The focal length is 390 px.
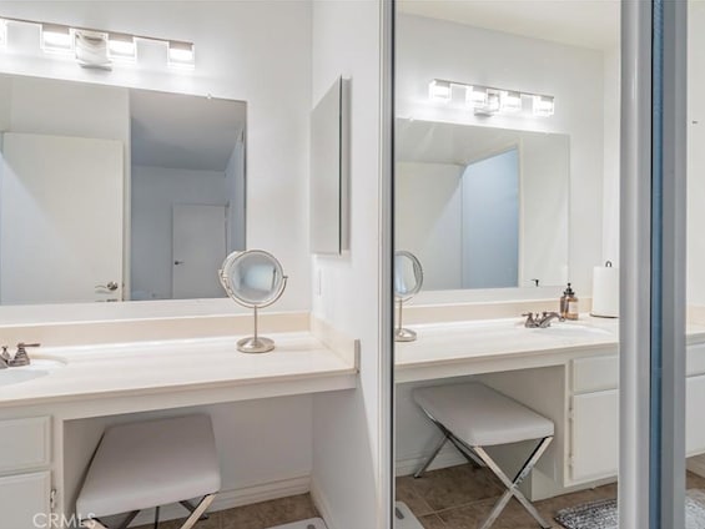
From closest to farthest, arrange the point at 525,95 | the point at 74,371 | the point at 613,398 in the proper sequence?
the point at 613,398, the point at 525,95, the point at 74,371

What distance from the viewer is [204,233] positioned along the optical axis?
187 cm

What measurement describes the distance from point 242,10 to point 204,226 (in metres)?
1.09

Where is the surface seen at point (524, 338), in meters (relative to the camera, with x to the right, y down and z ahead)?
(0.38, 0.16, 0.87)

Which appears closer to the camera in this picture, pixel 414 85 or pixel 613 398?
pixel 613 398

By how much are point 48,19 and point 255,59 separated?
2.91 ft

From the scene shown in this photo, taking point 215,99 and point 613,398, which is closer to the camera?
point 613,398

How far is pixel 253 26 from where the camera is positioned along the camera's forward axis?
192 cm

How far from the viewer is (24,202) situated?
5.24 feet

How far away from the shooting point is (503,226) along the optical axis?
947 millimetres

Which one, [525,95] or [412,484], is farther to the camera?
[412,484]

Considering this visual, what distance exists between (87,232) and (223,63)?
1038mm

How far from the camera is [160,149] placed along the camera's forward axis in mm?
1818

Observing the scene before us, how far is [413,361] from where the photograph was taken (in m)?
1.17

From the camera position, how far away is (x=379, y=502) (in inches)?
49.3

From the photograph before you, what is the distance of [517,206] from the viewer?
89cm

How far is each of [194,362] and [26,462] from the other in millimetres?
549

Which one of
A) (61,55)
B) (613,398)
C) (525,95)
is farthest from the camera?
(61,55)

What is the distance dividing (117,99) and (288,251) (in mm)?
1055

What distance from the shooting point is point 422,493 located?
1.19 m

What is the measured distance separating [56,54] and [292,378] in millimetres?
1732

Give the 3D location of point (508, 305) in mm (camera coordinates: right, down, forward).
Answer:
(365, 95, 924)

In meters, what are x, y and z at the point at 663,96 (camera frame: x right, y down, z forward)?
(0.44, -0.24, 0.57)
